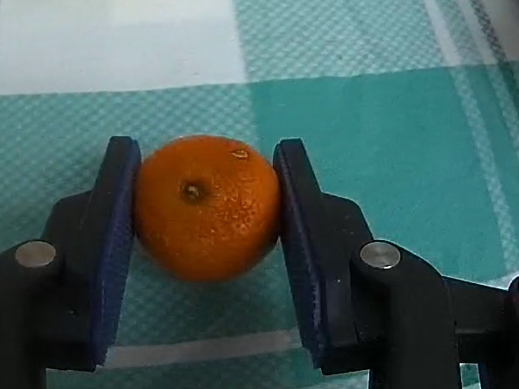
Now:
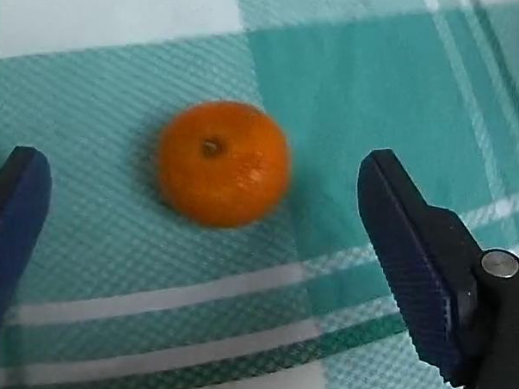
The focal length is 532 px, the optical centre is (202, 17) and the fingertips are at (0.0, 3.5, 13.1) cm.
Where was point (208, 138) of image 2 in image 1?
[190, 181]
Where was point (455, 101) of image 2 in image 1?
[472, 163]
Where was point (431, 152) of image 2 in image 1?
[440, 217]
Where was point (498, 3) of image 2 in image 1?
out of view
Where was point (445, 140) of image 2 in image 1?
[457, 204]
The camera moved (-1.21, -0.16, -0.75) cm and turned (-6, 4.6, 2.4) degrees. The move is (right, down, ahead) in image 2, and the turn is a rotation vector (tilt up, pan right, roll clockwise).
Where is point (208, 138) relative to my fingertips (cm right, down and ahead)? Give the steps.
In image 1: (190, 181)
Lens distortion: small
Corrected for the turn = (190, 181) rotated by (6, -4.6, -2.4) degrees = (154, 124)
Shift in x = 154 - 208 = -54 px
Pixels from centre = 154 - 202 = -48 px
Depth = (focal length * move right - pixels from centre * move ahead) / shift = (532 * (-1.21) - (-48) * (-0.75)) / (-54) = (-643.72 - 36) / (-54) = -679.72 / (-54) = 12.6 cm
Right of the camera = (x - centre x) * depth / focal length = (208 - 202) * 12.6 / 532 = 0.1 cm
Down from the camera = (y - centre y) * depth / focal length = (138 - 17) * 12.6 / 532 = 2.9 cm
Offset = (right, down, depth) - fingertips = (0.1, 2.9, 12.6) - (0.0, 3.5, 13.1) = (0.1, -0.6, -0.5) cm
Would the fingertips close on that exact spot? yes
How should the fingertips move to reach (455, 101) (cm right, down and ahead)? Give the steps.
In image 1: (472, 163)
Lens distortion: too large to triangulate
Estimated depth ≈ 16.2 cm
Right of the camera ≈ 8.5 cm
Down from the camera ≈ 2.8 cm
Offset = (right, down, depth) - fingertips = (8.5, 2.8, 16.2) - (0.0, 3.5, 13.1) = (8.5, -0.7, 3.1) cm
Would the fingertips close on that exact spot? no
